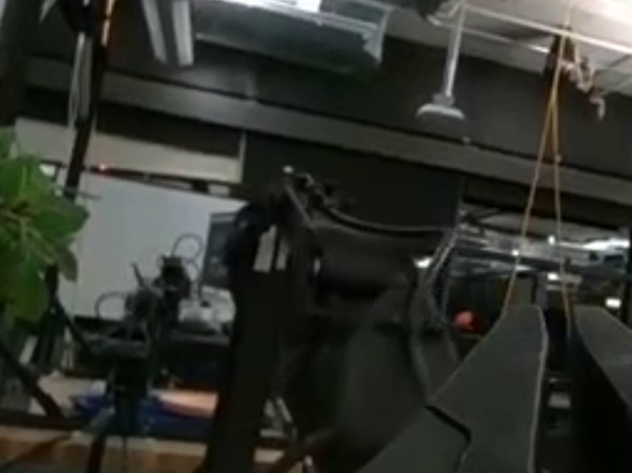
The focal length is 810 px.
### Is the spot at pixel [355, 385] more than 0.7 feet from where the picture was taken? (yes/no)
yes

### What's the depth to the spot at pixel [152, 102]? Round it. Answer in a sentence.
It's about 18 feet away.

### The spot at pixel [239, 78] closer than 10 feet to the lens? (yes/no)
no

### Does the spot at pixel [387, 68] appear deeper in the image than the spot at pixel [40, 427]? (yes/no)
yes

